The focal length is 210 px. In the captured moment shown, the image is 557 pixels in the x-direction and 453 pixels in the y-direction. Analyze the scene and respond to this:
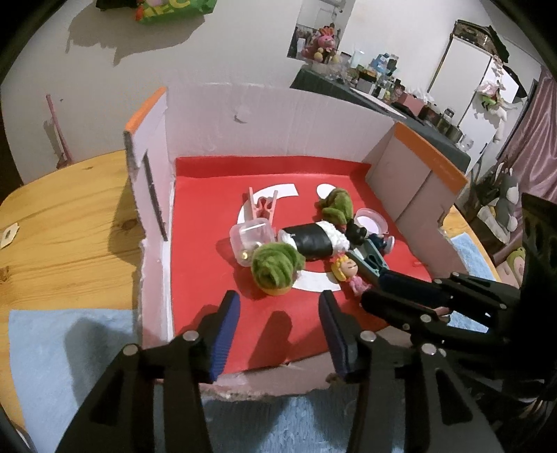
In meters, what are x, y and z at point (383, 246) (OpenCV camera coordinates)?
(0.107, 0.005, 0.199)

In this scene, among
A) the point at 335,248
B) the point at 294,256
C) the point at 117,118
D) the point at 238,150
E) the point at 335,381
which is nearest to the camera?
the point at 335,381

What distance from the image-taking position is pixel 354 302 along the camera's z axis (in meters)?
0.168

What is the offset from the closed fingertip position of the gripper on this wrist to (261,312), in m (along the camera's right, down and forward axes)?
(-0.012, 0.016, 0.017)

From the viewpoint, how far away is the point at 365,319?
0.159 metres

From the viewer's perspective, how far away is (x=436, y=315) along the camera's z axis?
0.095 metres

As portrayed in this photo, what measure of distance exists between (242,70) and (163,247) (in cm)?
110.3

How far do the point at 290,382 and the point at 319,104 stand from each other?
9.75 inches

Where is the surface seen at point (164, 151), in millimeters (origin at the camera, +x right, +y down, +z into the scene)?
(-108, -84, 167)

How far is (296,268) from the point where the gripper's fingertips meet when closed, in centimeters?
3.0

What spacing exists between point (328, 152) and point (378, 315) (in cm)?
20.1

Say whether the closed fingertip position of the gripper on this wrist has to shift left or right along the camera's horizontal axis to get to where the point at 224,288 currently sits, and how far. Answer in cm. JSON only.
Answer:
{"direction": "left", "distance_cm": 4.1}

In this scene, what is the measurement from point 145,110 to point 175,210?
0.366 feet

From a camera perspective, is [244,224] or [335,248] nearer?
[244,224]

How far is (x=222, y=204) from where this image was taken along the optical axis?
8.10 inches

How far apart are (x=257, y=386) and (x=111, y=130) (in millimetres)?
1271

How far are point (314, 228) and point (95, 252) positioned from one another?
210mm

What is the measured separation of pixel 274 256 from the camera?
0.139m

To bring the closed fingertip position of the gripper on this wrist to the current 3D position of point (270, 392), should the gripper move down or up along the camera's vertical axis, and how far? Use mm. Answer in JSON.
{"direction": "down", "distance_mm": 40}

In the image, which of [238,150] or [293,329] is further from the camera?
[238,150]

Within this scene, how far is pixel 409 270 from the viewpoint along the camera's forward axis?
7.81 inches

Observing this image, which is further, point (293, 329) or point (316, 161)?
point (316, 161)

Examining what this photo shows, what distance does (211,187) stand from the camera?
216 mm

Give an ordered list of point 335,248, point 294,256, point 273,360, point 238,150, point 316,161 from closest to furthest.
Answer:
point 273,360 → point 294,256 → point 335,248 → point 238,150 → point 316,161

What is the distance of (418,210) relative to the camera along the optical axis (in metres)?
0.218

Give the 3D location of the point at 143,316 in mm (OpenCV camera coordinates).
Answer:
(-68, 38, 87)

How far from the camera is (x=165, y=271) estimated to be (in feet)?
0.490
